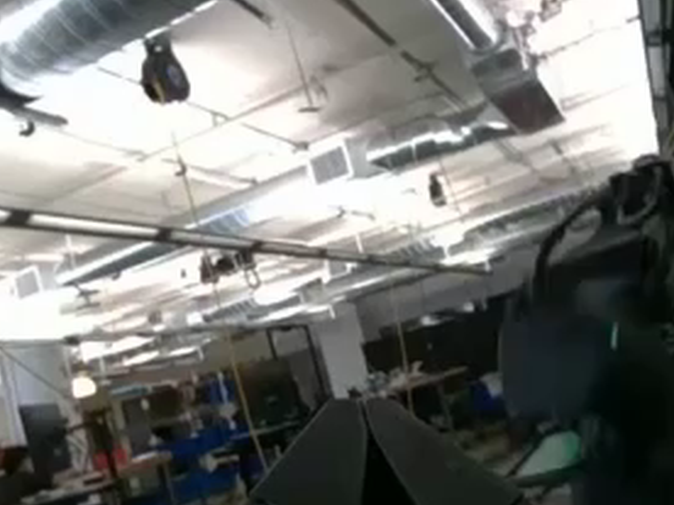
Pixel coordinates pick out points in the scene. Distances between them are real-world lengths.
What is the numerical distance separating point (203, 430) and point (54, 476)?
105.2 centimetres

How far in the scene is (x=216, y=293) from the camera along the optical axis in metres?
5.541

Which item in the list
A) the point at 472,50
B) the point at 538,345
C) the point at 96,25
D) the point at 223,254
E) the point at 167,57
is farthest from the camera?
the point at 223,254

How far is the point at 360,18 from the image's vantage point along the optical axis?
413.3 centimetres

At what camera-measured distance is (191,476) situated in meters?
5.148

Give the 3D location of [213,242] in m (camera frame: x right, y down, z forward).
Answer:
(-0.866, -0.063, 5.497)

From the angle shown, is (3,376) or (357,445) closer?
(357,445)

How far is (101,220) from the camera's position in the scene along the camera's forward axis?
5035mm

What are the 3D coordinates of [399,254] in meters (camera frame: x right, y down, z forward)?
(0.427, 0.025, 5.618)

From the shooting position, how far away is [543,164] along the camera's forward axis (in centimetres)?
564.8

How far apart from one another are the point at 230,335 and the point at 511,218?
6.941ft

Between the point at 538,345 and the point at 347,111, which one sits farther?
the point at 347,111

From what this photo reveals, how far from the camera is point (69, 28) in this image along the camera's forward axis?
292.4 cm

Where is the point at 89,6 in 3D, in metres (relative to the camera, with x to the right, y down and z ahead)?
(-0.894, -0.883, 2.847)

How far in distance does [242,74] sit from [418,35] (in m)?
0.989

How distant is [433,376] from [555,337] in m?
4.834

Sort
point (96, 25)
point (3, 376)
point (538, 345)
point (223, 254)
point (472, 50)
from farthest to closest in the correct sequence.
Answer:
point (223, 254)
point (3, 376)
point (472, 50)
point (96, 25)
point (538, 345)

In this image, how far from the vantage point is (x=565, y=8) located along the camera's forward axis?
4.275 m

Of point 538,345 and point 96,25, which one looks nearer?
point 538,345

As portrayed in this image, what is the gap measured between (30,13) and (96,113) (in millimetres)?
1489

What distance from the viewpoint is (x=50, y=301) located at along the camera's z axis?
17.650 feet

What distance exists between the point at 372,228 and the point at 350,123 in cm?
76.1

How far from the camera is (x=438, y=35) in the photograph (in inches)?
177.39
